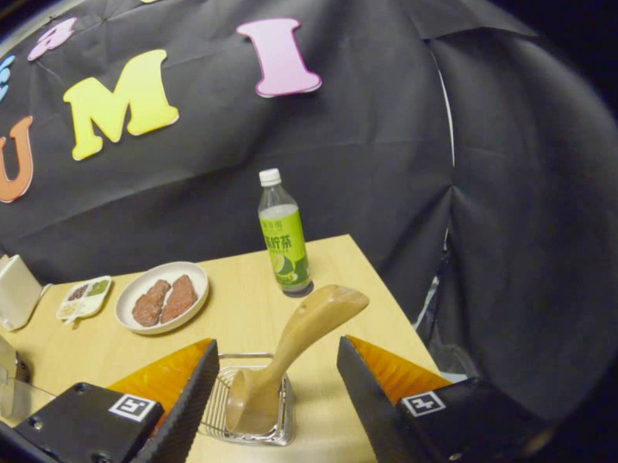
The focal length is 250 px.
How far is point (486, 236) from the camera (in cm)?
51.4
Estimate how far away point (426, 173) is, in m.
0.598
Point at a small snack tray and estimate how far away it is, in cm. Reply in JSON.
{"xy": [85, 299], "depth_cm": 46.7}
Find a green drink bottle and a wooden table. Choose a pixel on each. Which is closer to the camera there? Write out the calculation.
Green drink bottle: at (282, 236), depth ≈ 35.4 cm
Wooden table: at (249, 302), depth ≈ 40.2 cm
Comparison: 35.4 < 40.2
Answer: green drink bottle
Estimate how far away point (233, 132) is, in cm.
54.4
